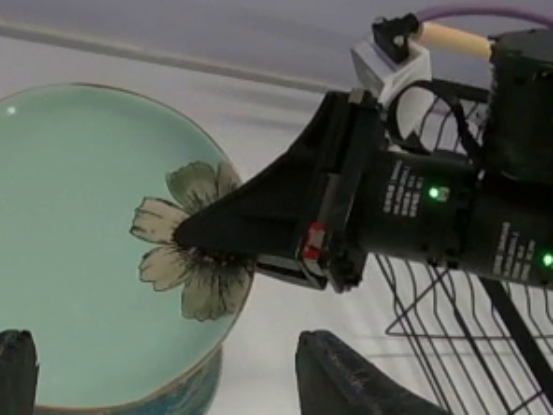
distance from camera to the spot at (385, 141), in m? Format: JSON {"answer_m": 0.393}
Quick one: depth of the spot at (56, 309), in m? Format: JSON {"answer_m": 0.366}
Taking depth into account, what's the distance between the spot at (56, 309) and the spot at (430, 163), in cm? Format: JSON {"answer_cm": 20.1}
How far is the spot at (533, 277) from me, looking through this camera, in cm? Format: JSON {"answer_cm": 34.7}
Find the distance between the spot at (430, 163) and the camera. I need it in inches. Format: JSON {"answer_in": 14.5}
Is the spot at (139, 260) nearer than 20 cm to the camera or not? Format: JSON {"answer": false}
